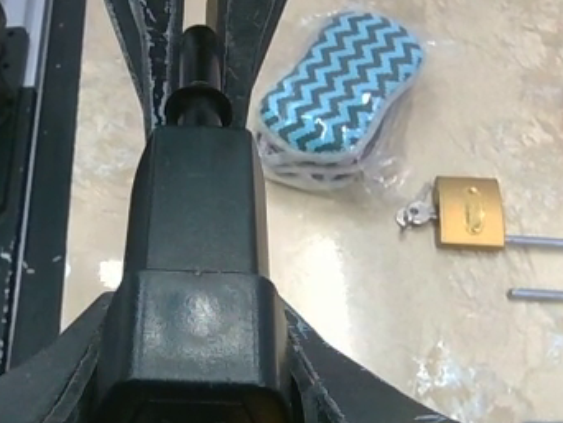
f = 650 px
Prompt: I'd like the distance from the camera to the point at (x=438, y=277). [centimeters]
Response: 48.3 centimetres

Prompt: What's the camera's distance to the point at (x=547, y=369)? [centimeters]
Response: 45.2 centimetres

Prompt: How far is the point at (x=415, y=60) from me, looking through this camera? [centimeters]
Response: 51.4 centimetres

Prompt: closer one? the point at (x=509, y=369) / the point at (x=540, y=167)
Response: the point at (x=509, y=369)

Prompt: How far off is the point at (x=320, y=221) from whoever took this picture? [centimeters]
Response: 50.4 centimetres

